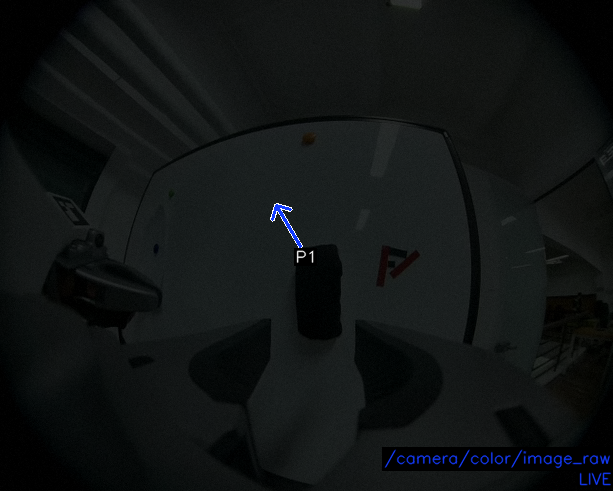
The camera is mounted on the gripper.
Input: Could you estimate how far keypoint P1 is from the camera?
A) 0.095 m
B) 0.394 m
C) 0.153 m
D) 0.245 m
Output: D
